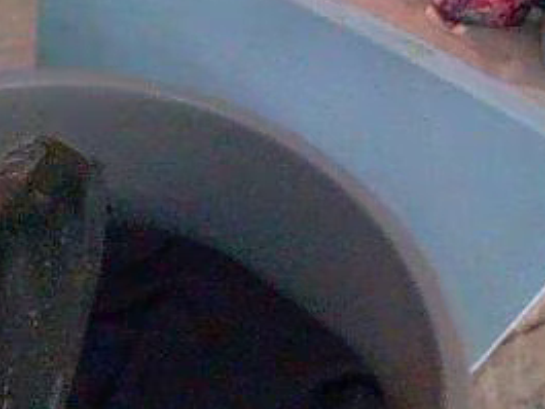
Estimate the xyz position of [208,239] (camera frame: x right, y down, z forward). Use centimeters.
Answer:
(-3.6, 1.9, 48.4)

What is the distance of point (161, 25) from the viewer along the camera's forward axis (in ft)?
1.603

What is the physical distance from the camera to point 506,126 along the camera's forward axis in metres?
0.427

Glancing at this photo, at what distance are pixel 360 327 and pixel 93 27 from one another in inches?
9.63

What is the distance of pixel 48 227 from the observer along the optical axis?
8.4 centimetres

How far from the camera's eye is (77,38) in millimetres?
521

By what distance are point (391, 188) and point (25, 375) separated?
0.399 meters

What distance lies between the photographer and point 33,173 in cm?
8.8

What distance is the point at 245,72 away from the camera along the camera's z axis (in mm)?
477

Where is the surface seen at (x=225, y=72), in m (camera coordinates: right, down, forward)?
(-0.027, -0.077, 0.483)

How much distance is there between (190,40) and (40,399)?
41.5cm

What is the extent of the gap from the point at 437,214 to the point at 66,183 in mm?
391

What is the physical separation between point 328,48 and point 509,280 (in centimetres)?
16.2

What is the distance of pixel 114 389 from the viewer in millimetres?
401

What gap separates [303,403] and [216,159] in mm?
142

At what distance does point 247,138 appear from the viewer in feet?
1.473

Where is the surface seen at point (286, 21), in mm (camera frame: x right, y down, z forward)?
(8, -101, 455)

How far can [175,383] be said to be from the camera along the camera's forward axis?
15.81 inches
